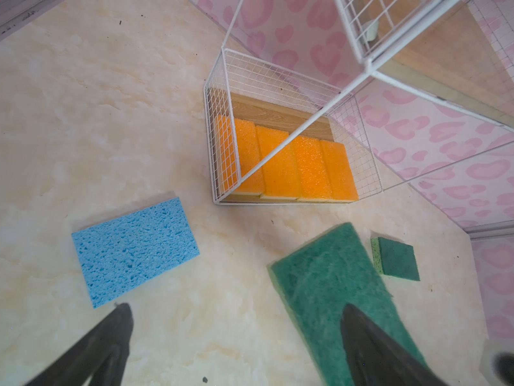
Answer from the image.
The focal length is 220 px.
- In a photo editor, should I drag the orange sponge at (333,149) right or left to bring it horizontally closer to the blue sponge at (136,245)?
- Left.
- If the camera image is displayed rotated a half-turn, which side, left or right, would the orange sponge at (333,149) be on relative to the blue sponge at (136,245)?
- Left.
